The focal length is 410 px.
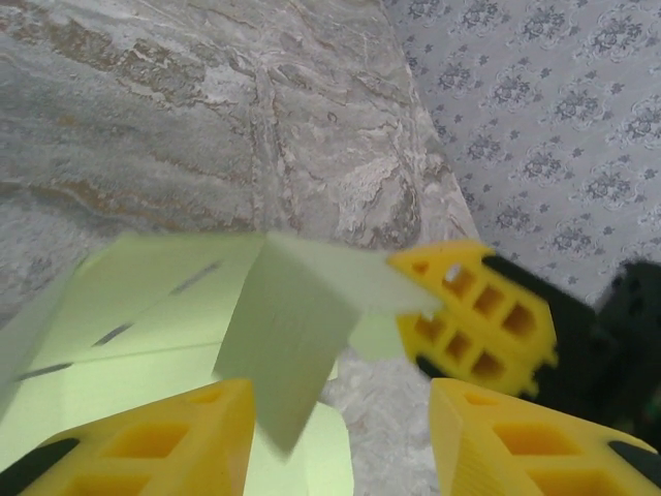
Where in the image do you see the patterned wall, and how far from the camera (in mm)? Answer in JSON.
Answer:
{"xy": [558, 114], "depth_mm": 547}

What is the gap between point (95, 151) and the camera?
8.74 inches

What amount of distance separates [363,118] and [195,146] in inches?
8.70

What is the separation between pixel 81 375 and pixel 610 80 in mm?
625

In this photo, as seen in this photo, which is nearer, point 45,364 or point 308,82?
point 45,364

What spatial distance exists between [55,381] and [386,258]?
0.501 ft

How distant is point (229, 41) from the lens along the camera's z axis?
32.3 cm

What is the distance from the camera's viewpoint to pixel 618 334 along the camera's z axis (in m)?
0.132

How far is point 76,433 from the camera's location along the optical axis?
0.214ft

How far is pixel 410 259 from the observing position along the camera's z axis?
0.499 feet

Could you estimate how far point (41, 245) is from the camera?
0.192m

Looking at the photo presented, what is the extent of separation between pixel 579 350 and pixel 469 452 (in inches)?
3.21

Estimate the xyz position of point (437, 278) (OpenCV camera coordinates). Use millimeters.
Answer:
(37, 11, 146)

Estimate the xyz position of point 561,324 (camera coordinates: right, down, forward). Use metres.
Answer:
(0.072, 0.024, 0.129)

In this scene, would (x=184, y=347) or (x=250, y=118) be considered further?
(x=250, y=118)

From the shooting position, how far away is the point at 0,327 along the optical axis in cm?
17.3

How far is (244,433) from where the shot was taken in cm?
8.6

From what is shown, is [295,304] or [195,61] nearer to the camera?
[295,304]
